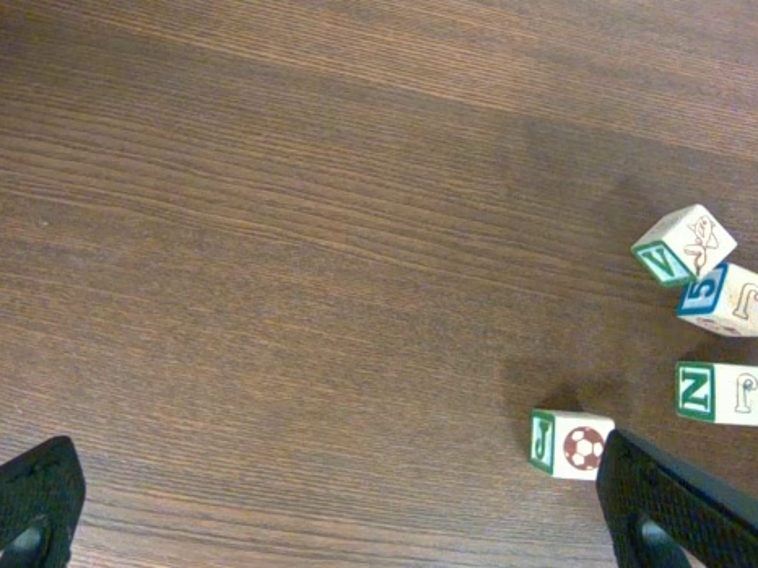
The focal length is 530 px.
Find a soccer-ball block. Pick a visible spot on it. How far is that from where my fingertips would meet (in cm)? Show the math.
Where the fingertips would meet: at (339, 463), depth: about 9.5 cm
Soccer-ball block: at (568, 432), depth: about 25.9 cm
Ahead = object depth - fingertip depth = 25.9 - 9.5 = 16.4 cm
Right of the fingertips: about 11.1 cm
Down from the fingertips: about 4.3 cm
Straight-line distance = sqrt(ahead^2 + right^2 + down^2) = sqrt(16.4^2 + 11.1^2 + 4.3^2) = 20.3 cm
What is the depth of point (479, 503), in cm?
28.2
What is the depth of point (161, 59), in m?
0.308
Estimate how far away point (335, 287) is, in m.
0.294
